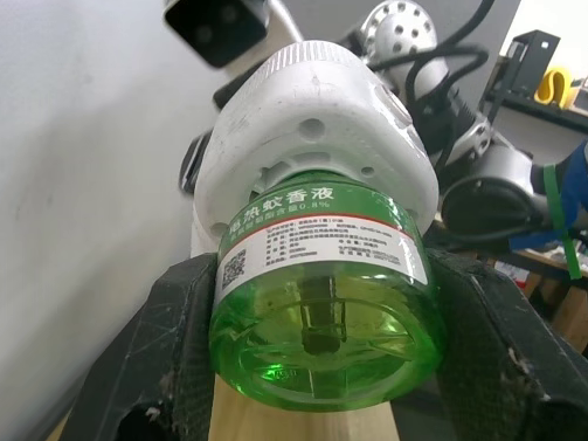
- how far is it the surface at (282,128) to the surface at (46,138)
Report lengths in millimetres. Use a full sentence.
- The actual distance between the surface at (282,128) and the surface at (46,138) is close to 287 mm.
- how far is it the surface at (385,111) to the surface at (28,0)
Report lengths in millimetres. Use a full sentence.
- The actual distance between the surface at (385,111) and the surface at (28,0) is close to 264 mm.
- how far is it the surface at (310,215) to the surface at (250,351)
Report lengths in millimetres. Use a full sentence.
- The actual distance between the surface at (310,215) and the surface at (250,351) is close to 26 mm.
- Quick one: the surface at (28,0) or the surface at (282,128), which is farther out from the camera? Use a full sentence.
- Comparing the surface at (282,128) with the surface at (28,0), the object at greater depth is the surface at (28,0).
